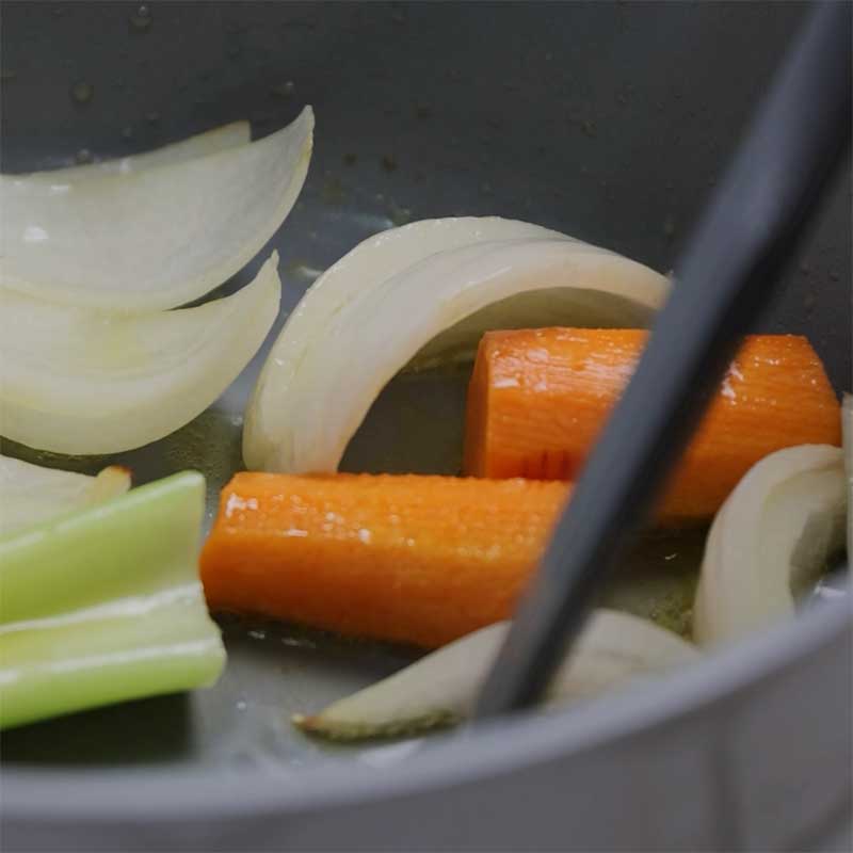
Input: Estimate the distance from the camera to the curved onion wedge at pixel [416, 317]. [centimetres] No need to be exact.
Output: Somewhere near 30 centimetres.
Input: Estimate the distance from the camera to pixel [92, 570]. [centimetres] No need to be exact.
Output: Somewhere near 27 centimetres.
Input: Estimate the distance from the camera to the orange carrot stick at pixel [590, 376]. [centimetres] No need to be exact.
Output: Somewhere near 30 centimetres.
